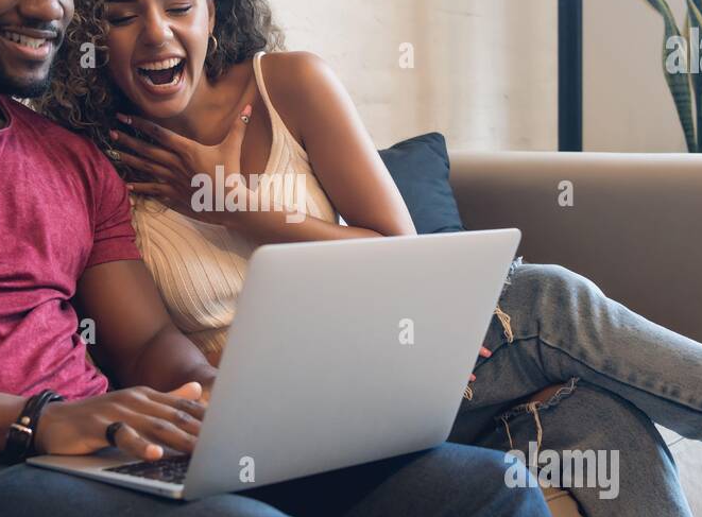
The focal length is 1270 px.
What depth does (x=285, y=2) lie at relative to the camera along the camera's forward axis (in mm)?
2578

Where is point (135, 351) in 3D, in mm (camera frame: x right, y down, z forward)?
(-256, 111, 1495)

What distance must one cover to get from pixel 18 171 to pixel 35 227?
0.23 ft

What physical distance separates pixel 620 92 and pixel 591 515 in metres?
2.12

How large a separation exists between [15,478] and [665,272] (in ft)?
4.61

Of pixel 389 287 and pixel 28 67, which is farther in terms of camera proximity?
pixel 28 67

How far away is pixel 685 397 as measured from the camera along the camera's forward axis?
1.55m

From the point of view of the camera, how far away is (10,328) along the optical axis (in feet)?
4.37

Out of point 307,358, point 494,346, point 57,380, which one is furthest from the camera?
point 494,346

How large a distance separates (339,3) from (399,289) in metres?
1.76

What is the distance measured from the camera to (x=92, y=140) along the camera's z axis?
1.71 meters

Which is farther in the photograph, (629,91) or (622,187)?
(629,91)

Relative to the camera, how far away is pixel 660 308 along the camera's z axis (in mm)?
2209

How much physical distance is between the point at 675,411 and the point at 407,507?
0.46m

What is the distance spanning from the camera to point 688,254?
7.16 ft

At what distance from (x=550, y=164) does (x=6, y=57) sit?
47.1 inches

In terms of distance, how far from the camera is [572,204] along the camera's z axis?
2290 mm

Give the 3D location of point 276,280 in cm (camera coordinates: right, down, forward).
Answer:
(-6, 2, 96)

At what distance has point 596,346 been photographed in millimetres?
1587

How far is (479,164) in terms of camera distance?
94.7 inches

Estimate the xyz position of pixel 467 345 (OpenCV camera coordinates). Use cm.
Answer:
(11, 8, 120)

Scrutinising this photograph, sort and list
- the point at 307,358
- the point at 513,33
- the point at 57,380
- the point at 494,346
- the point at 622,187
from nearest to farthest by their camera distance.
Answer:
1. the point at 307,358
2. the point at 57,380
3. the point at 494,346
4. the point at 622,187
5. the point at 513,33
